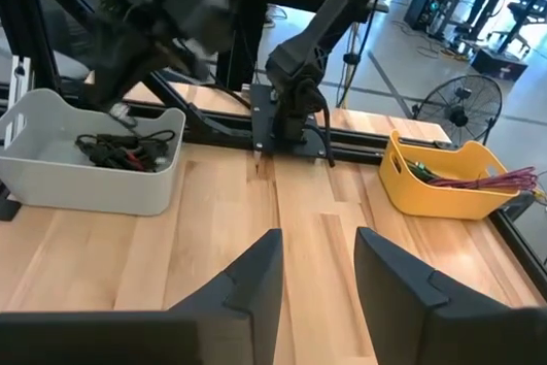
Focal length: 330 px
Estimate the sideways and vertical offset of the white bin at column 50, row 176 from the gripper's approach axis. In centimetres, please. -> 26.6 to the left; 6.1 down
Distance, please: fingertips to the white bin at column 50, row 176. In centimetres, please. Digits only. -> 36.2
